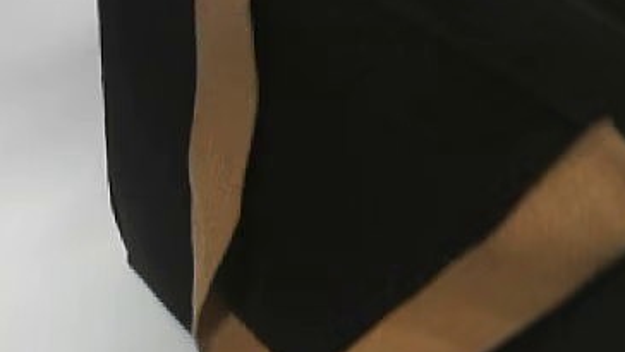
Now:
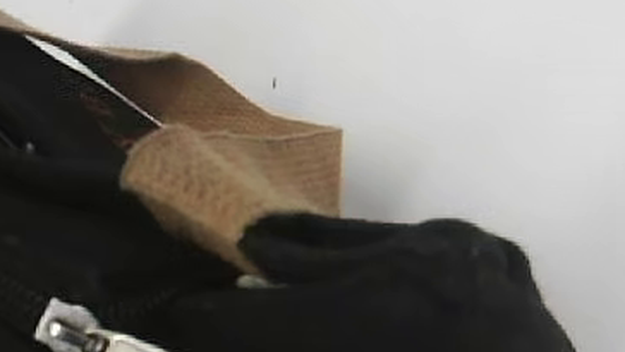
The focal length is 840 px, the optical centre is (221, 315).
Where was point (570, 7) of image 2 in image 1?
out of view
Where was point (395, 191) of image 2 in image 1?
out of view
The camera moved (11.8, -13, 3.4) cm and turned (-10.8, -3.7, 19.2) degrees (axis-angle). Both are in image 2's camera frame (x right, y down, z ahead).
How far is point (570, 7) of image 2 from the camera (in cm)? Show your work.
Same point in image 1: out of view, so can't triangulate
Estimated depth ≈ 31.8 cm
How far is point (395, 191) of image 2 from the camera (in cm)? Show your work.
Same point in image 1: out of view, so can't triangulate
Estimated depth ≈ 32.2 cm
